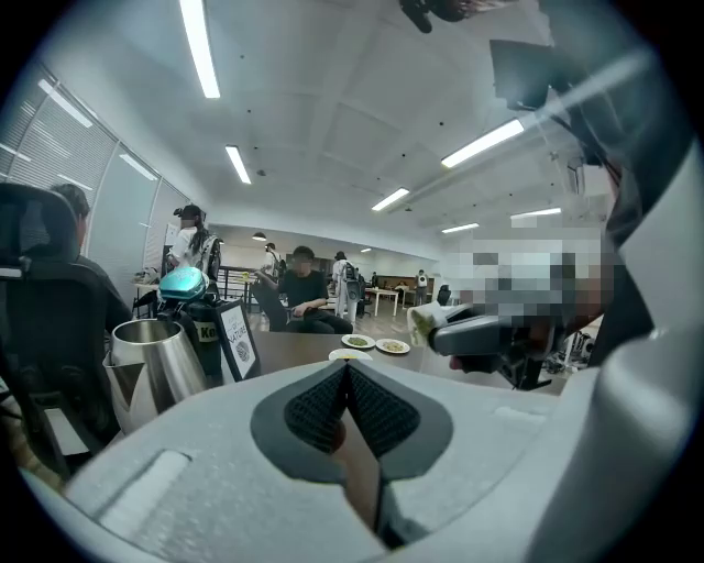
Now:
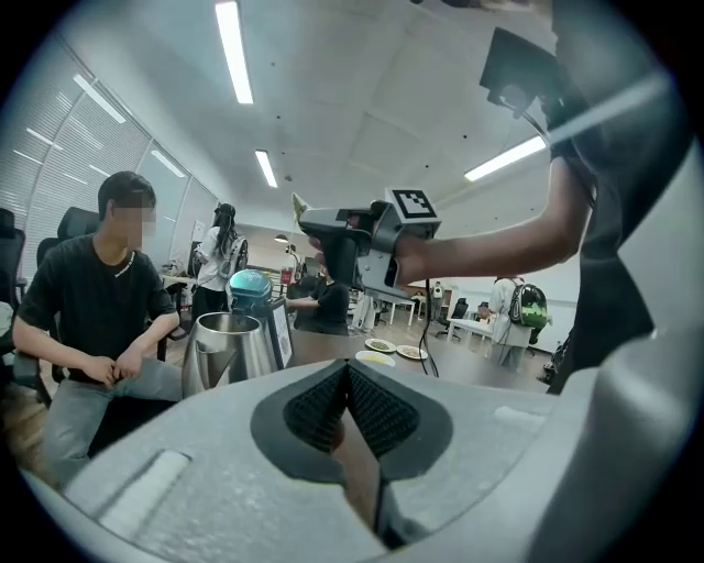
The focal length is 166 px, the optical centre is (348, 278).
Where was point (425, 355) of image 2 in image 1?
[407, 349]
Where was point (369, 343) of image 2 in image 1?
[345, 340]
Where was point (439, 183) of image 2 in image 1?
[416, 171]
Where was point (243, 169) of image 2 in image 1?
[216, 168]
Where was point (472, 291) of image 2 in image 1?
[454, 278]
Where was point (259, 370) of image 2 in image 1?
[183, 380]
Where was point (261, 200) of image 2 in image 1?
[235, 198]
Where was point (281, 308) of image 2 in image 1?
[236, 309]
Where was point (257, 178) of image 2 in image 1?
[230, 176]
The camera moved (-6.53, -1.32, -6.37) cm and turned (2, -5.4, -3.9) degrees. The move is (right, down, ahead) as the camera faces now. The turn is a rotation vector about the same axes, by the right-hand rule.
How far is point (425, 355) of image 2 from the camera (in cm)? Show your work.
In image 1: (407, 349)
Lens distortion: too large to triangulate
Depth by eye ≈ 70.2 cm
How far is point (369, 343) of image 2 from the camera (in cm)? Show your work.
In image 1: (345, 340)
Lens distortion: small
Without the rotation = (345, 340) rotated by (-2, 5.4, 3.9) degrees = (356, 347)
Shift in x = 356 − 369 = -13 px
Pixels from centre = 356 − 348 = 8 px
Depth = (focal length × move right − pixels from centre × move ahead) / shift = (166 × (-6.53) − 8 × (-6.37)) / (-13) = (-1083.98 − (-50.96)) / (-13) = -1033.02 / (-13) = 79.5 cm
